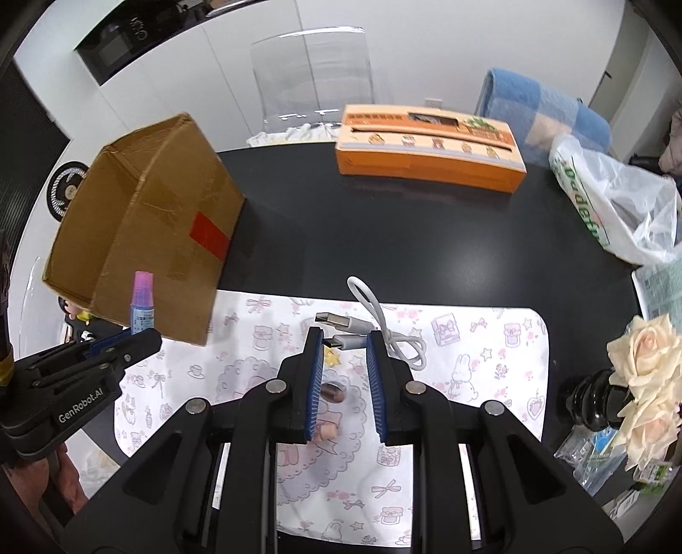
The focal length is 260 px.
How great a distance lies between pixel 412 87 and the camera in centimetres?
97.8

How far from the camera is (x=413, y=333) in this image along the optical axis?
1.164ft

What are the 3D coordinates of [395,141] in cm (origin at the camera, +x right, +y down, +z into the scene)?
(9.0, -21.7, 40.1)

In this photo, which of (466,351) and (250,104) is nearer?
(466,351)

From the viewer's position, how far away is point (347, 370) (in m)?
0.35

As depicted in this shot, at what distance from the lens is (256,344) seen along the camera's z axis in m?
0.37

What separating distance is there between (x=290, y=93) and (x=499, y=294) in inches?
48.38

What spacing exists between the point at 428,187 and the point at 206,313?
1.440 ft

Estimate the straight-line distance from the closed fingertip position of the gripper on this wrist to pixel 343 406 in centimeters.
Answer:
25.1

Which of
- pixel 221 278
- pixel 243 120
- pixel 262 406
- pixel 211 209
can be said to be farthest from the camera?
pixel 243 120

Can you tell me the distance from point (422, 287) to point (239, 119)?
137.8 cm

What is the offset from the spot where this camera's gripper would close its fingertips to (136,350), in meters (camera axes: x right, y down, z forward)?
(-0.140, 0.017, 0.001)

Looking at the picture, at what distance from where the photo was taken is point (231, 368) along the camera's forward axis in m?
0.36

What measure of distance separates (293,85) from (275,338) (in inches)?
45.91

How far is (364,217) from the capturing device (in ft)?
1.42

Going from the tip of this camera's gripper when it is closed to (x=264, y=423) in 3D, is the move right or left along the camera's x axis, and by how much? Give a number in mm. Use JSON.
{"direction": "left", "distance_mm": 21}

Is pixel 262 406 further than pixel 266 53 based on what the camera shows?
No

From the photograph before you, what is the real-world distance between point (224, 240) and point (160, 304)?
175 millimetres

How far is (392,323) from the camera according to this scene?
36.4cm

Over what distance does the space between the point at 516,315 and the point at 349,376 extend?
0.894ft

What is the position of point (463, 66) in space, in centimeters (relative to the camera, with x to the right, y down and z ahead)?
(53.9, -90.4, 80.9)

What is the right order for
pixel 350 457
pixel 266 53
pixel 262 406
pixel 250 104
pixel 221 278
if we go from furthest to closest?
pixel 250 104
pixel 266 53
pixel 221 278
pixel 350 457
pixel 262 406

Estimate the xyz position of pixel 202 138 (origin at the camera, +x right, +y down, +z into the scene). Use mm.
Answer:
(-209, -197, 316)

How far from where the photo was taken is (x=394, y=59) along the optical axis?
850mm

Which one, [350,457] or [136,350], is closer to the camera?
[136,350]

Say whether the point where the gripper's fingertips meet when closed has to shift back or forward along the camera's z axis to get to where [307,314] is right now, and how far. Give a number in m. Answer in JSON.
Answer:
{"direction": "forward", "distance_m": 0.253}

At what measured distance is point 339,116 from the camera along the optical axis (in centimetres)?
93.4
